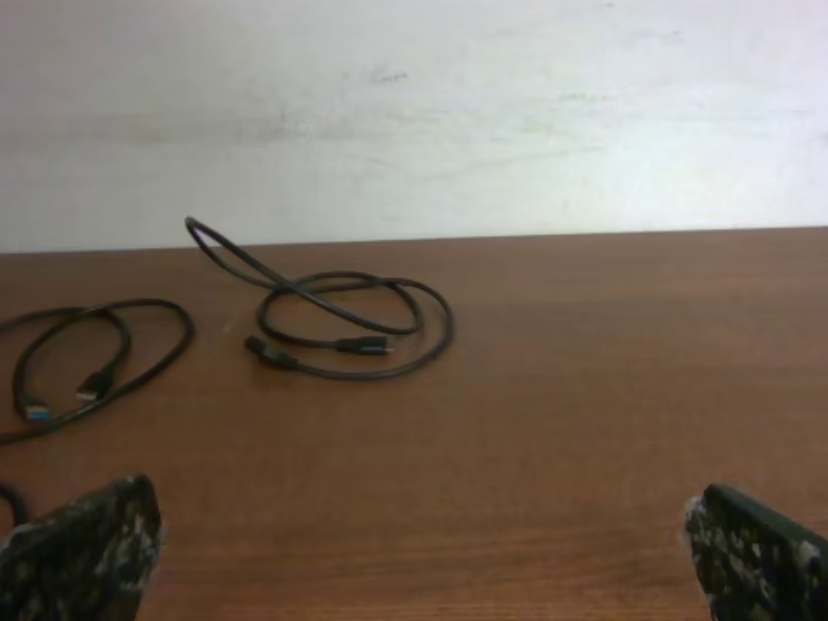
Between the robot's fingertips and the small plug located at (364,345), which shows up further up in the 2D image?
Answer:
The small plug located at (364,345)
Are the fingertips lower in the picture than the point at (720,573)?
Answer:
No
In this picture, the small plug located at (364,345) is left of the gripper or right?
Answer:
Left
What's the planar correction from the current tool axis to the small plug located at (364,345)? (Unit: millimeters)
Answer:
57 mm left / 147 mm down
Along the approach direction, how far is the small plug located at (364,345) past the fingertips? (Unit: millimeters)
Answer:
314 mm
